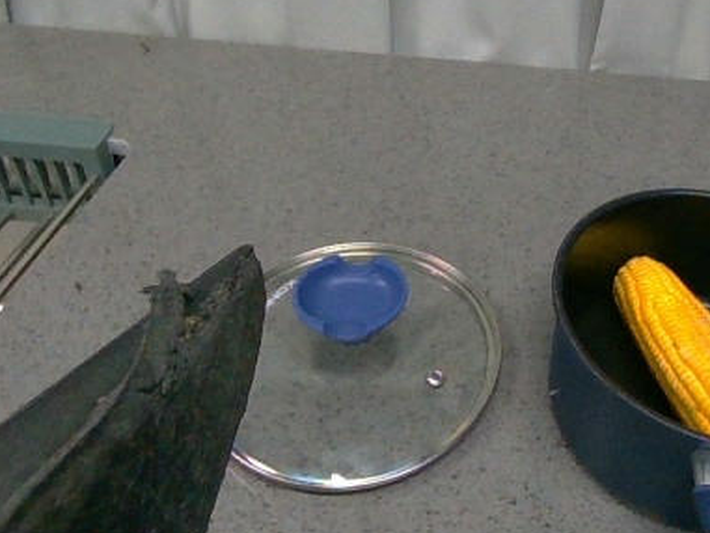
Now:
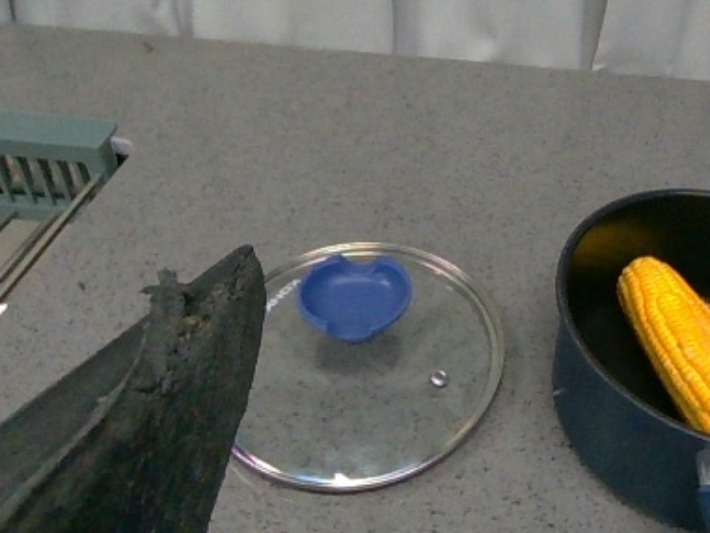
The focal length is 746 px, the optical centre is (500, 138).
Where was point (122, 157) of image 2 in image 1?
[118, 158]
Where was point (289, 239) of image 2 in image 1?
[286, 239]
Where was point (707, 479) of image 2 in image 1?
[702, 479]
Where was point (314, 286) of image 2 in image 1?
[310, 286]
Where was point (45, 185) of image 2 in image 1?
[42, 186]
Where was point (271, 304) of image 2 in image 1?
[268, 304]
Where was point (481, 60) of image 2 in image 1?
[478, 60]
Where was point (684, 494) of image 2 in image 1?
[680, 494]
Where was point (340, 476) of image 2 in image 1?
[336, 476]
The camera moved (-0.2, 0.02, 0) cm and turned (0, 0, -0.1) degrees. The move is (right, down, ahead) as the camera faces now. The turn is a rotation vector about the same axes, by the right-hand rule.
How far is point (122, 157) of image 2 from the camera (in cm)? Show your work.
In image 1: (118, 158)
Lens distortion: small
Without the rotation = (118, 158) rotated by (0, 0, 0.1) degrees = (118, 157)
Disparity in x = 118 - 122 = -4 px, too small to triangulate
Depth ~ 60.8 cm
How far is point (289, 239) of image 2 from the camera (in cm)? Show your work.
In image 1: (286, 239)
Lens distortion: small
Without the rotation = (286, 239) rotated by (0, 0, 0.1) degrees = (286, 239)
Disparity in x = 286 - 289 = -3 px, too small to triangulate
Depth ~ 51.2 cm
